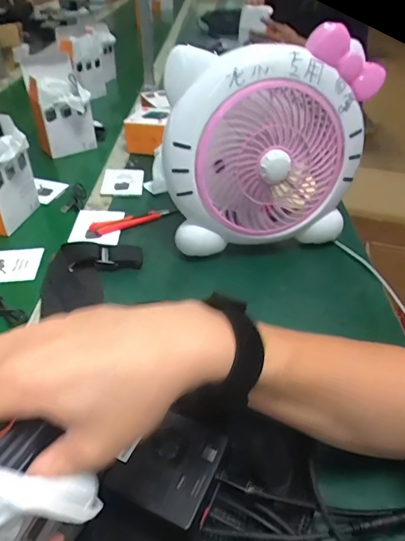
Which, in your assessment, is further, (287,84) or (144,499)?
(287,84)

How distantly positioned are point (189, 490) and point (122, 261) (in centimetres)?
33.1

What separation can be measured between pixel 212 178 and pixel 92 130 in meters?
0.462

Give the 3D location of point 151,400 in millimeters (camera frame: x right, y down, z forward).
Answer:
(-25, 64, 202)

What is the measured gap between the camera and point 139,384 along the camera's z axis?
19.9cm

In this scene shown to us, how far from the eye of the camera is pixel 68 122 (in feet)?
2.724

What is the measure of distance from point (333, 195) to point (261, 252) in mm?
124

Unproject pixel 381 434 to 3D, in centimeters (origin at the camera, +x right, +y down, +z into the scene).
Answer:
(12.7, 11.7, 29.1)

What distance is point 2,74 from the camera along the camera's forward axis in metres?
1.281

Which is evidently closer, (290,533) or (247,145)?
(290,533)

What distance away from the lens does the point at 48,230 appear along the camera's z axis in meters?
0.659

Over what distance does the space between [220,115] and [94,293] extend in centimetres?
25.7

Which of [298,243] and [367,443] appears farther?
[298,243]

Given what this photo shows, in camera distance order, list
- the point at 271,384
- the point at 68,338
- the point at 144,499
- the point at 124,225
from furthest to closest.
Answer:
the point at 124,225
the point at 144,499
the point at 271,384
the point at 68,338

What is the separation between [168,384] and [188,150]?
1.139 feet

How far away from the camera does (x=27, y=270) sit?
56.8cm

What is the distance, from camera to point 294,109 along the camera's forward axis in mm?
502

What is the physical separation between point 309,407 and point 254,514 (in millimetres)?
106

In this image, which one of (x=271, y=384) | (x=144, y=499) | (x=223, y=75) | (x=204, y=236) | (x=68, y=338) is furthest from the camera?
(x=204, y=236)

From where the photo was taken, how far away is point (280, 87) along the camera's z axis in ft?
1.536

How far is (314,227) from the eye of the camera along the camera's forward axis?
1.917 ft

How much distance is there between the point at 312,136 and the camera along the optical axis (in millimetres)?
611

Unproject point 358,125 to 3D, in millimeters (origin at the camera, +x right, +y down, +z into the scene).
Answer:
(226, -210, 594)
